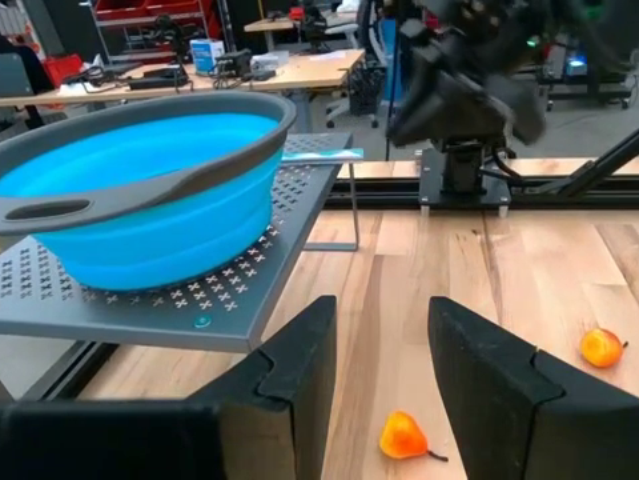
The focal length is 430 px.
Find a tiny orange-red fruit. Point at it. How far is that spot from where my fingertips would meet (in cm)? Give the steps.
Where the fingertips would meet: at (385, 320), depth ≈ 11.0 cm
Tiny orange-red fruit: at (601, 342), depth ≈ 36.3 cm
Ahead = object depth − fingertip depth = 36.3 − 11.0 = 25.3 cm
Right of the fingertips ≈ 20.7 cm
Down from the fingertips ≈ 6.4 cm
Straight-line distance = √(ahead² + right² + down²) = √(25.3² + 20.7² + 6.4²) = 33.3 cm
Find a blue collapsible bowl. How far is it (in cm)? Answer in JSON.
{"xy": [133, 184], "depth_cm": 19.1}
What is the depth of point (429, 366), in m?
0.391
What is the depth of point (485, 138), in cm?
56.7
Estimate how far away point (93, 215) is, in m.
0.175
